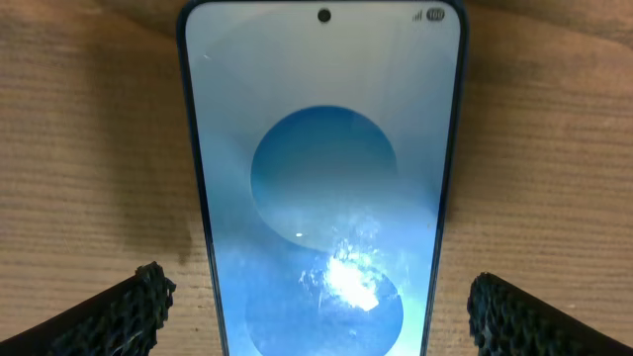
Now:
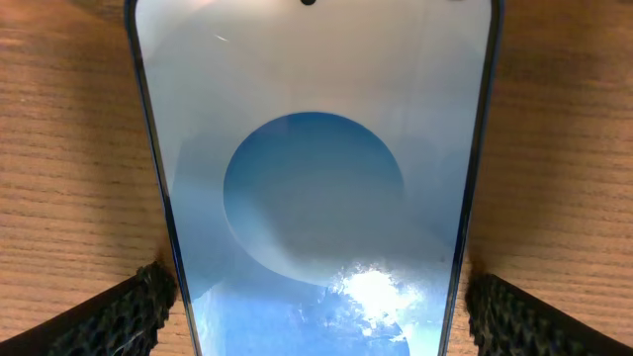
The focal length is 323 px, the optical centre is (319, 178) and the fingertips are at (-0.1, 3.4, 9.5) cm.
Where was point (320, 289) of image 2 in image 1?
[329, 255]
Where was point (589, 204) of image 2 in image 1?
[539, 179]
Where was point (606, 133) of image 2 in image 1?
[549, 123]
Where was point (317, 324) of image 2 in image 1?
[325, 287]
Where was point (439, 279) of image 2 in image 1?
[426, 242]
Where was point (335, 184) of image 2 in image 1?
[343, 164]
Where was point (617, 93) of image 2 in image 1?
[554, 92]
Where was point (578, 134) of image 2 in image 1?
[528, 124]
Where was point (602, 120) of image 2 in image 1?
[545, 112]
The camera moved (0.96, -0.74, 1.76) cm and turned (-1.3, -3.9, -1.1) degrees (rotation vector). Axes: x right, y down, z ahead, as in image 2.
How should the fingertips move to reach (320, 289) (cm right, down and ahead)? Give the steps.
Same point in image 1: (329, 255)
Lens distortion: small
Corrected for the turn = (329, 255) rotated by (1.3, 3.9, 1.1) degrees = (350, 248)
Disparity in y = 248 - 289 = -41 px
Pixels from centre = 248 - 178 = 70 px
Depth = (focal length × move down - pixels from centre × move ahead) / disparity = (323 × (-0.74) - 70 × 1.76) / (-41) = (-239.02 - 123.2) / (-41) = -362.22 / (-41) = 8.8 cm
Right of the camera = (x - centre x) × depth / focal length = (320 - 319) × 8.8 / 323 = 0.0 cm
Down from the camera = (y - centre y) × depth / focal length = (289 - 178) × 8.8 / 323 = 3.0 cm
From the fingertips = (right, down, depth) - fingertips = (0.0, 3.0, 8.8) - (-0.1, 3.4, 9.5) = (0.1, -0.4, -0.7) cm
Between the fingers? yes
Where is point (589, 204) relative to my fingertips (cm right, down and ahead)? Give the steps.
Same point in image 1: (539, 179)
Lens distortion: small
Corrected for the turn = (539, 179) rotated by (1.3, 3.9, 1.1) degrees = (573, 176)
Disparity in y = 176 - 204 = -28 px
Pixels from centre = 176 - 178 = -2 px
Depth = (focal length × move down - pixels from centre × move ahead) / disparity = (323 × (-0.74) - (-2) × 1.76) / (-28) = (-239.02 - (-3.52)) / (-28) = -235.5 / (-28) = 8.4 cm
Right of the camera ≈ 7.2 cm
Down from the camera ≈ 0.7 cm
From the fingertips = (right, down, depth) - fingertips = (7.2, 0.7, 8.4) - (-0.1, 3.4, 9.5) = (7.3, -2.7, -1.1) cm
Between the fingers? no
